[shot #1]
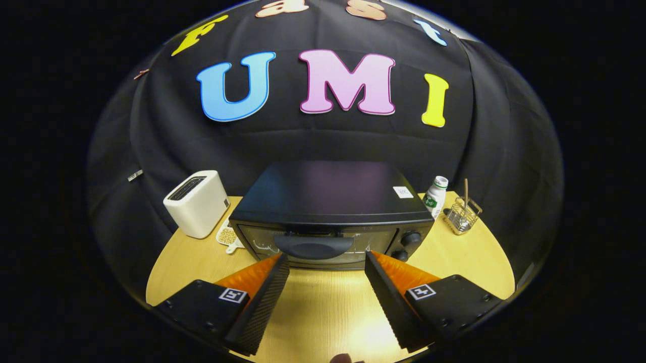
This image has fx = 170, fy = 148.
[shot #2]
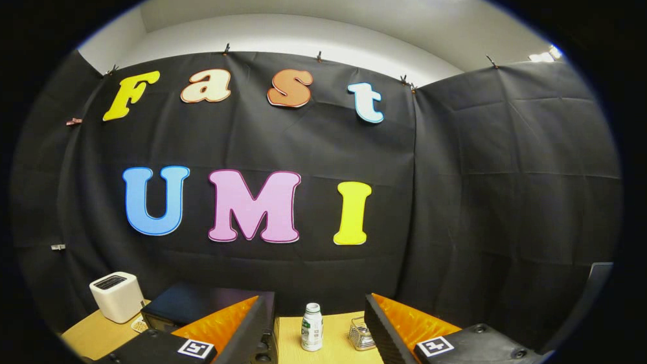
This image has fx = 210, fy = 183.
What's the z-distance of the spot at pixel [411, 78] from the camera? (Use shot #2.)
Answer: ~117.3cm
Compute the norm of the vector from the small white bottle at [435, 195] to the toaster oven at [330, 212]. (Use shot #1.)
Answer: ~31.0cm
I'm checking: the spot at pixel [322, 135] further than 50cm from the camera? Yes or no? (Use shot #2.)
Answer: Yes
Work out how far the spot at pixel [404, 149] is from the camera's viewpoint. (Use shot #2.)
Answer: ~103.8cm
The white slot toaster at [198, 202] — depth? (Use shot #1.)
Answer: ~36.3cm
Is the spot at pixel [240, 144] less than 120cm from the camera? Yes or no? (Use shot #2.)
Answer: Yes
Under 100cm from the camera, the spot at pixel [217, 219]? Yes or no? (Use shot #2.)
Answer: Yes
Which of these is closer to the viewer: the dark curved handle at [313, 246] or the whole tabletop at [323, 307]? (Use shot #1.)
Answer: The dark curved handle
